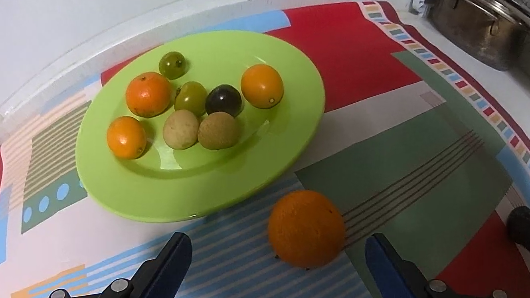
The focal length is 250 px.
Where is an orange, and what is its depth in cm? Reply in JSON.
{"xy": [306, 230], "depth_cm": 10.8}
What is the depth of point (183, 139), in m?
0.15
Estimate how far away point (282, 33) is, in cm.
25.7
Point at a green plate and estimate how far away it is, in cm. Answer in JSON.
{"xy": [165, 185], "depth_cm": 14.4}
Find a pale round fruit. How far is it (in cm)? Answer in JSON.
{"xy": [182, 124], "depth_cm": 15.3}
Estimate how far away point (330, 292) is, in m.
0.12
